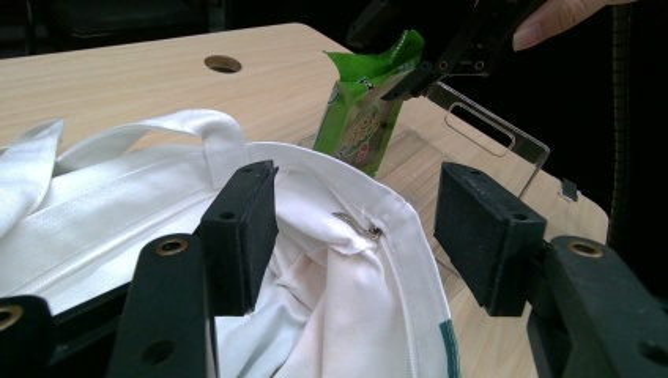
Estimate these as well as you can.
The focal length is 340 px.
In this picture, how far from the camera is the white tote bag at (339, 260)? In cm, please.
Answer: 21.3 centimeters, roughly.
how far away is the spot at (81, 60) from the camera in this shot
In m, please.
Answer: It's roughly 0.379 meters from the lens.
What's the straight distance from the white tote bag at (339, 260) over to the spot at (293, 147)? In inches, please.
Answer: Somewhere around 3.0 inches.
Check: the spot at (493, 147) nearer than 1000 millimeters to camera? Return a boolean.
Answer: True
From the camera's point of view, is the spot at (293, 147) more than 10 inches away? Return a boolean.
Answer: False
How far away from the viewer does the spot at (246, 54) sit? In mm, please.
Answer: Roughly 498 millimeters from the viewpoint.
